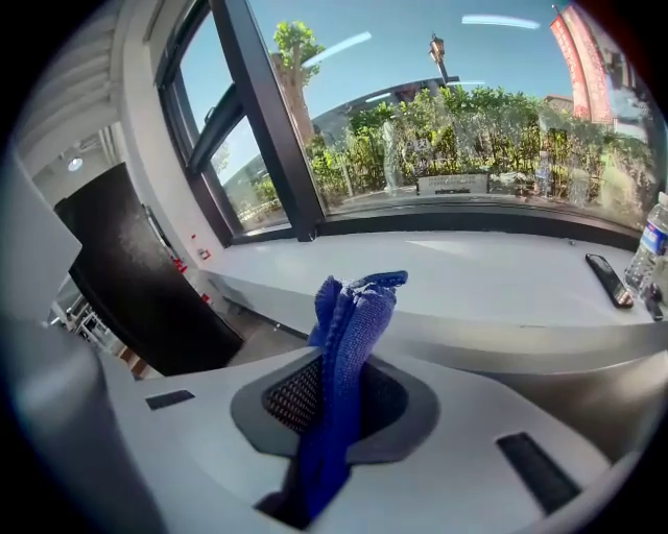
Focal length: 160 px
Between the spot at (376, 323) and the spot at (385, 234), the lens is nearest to the spot at (376, 323).
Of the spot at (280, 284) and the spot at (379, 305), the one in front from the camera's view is the spot at (379, 305).
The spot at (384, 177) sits 0.46 m from the camera.
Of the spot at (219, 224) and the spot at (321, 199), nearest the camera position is the spot at (321, 199).
